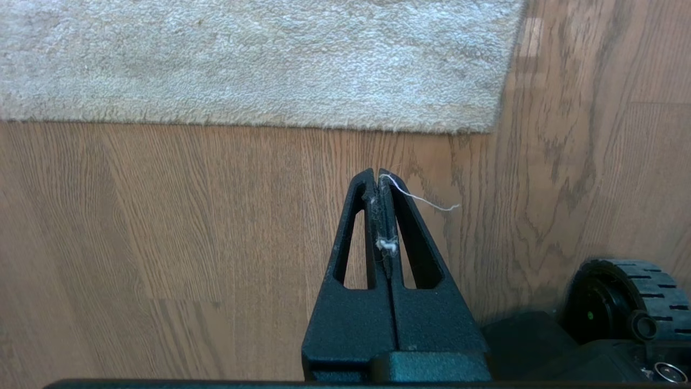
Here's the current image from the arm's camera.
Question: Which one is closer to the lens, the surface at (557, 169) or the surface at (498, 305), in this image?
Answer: the surface at (557, 169)

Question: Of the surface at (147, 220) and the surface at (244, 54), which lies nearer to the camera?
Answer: the surface at (244, 54)

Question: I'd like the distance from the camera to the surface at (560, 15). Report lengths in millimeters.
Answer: 365 millimeters

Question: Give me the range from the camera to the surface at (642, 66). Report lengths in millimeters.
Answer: 382 millimeters

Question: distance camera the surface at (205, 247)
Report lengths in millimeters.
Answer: 510 millimeters

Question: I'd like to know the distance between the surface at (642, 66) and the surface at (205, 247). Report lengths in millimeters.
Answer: 592 millimeters

